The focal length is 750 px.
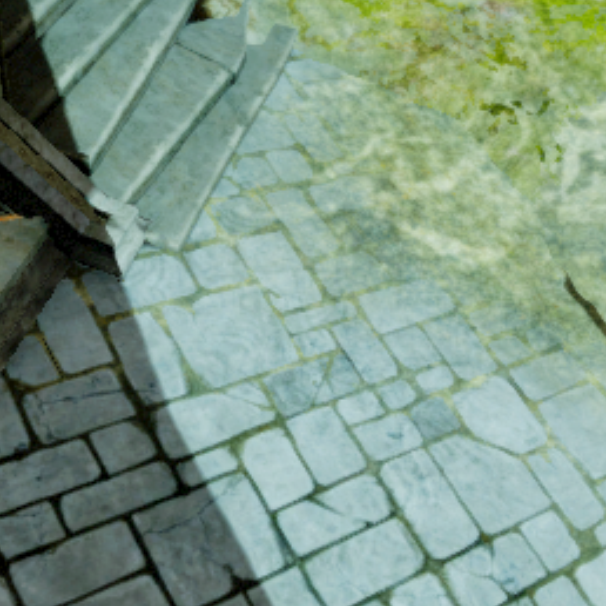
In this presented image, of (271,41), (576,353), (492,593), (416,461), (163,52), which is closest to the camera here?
(492,593)

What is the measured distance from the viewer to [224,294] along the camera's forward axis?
257 inches

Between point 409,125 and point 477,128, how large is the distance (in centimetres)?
83

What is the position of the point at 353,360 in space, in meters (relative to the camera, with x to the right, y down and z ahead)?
(0.44, 0.52, 6.37)

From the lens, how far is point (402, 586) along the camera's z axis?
5117 mm

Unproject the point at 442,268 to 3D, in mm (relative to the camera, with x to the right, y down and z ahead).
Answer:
(1365, -275, 7345)

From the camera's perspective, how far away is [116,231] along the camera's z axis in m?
6.38

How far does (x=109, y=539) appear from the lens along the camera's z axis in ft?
16.1

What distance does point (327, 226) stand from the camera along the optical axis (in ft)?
24.1

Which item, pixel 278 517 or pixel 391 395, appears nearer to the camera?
pixel 278 517

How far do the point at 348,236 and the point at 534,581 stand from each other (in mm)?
3597

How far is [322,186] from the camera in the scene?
25.3 ft

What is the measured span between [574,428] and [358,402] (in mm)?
1998

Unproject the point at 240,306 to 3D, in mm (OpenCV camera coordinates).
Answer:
(-505, 80, 6488)

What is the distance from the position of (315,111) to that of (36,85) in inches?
113

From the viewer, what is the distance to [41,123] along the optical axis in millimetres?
6742

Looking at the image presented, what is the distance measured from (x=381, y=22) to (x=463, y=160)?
2.06 m

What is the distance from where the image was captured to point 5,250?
5.94 meters

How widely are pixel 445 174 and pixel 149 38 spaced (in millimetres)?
3195

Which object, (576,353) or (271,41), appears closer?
(576,353)

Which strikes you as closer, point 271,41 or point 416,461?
point 416,461

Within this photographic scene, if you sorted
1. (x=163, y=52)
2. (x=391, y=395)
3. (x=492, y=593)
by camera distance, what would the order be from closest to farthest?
(x=492, y=593) → (x=391, y=395) → (x=163, y=52)

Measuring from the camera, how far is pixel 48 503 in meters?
4.98
